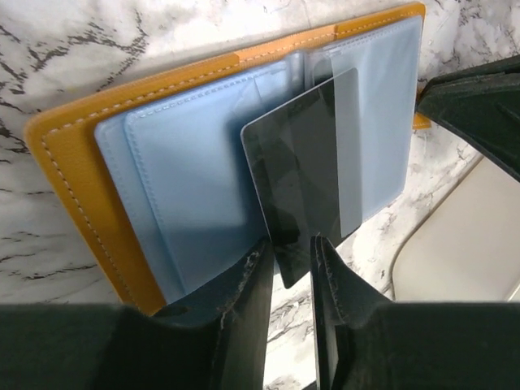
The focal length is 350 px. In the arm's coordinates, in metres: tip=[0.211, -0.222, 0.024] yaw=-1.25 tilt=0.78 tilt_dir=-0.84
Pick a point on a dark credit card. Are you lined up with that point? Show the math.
Dark credit card: pixel (300, 171)
Going straight down, the gripper lands at: (293, 243)
Offset right in the image ~ 0.003 m
Offset up in the image ~ 0.035 m
Image right, in the arm's axes = (cos(yaw), sin(yaw)) = (cos(-1.25), sin(-1.25)) = (0.315, -0.949)
Image up, in the arm's axes = (-sin(yaw), cos(yaw)) = (0.949, 0.315)
Move = offset right * image right + offset up * image up = 0.003 * (0.315, -0.949) + 0.035 * (0.949, 0.315) = (0.034, 0.008) m
Target = tip + move = (0.211, -0.222) + (0.034, 0.008) = (0.245, -0.214) m
Distance to move = sqrt(0.034**2 + 0.008**2) = 0.035 m
Lined up (within 0.02 m)? 0.035 >= 0.02, so no
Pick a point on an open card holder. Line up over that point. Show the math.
Open card holder: pixel (64, 162)
Going straight down, the gripper lands at: (293, 243)
Offset right in the image ~ -0.065 m
Offset up in the image ~ 0.059 m
Image right, in the arm's axes = (cos(yaw), sin(yaw)) = (cos(-1.25), sin(-1.25)) = (0.315, -0.949)
Image up, in the arm's axes = (-sin(yaw), cos(yaw)) = (0.949, 0.315)
Move = offset right * image right + offset up * image up = -0.065 * (0.315, -0.949) + 0.059 * (0.949, 0.315) = (0.036, 0.080) m
Target = tip + move = (0.211, -0.222) + (0.036, 0.080) = (0.247, -0.142) m
Distance to move = sqrt(0.036**2 + 0.080**2) = 0.088 m
Already lined up (within 0.02 m)? 0.088 >= 0.02, so no
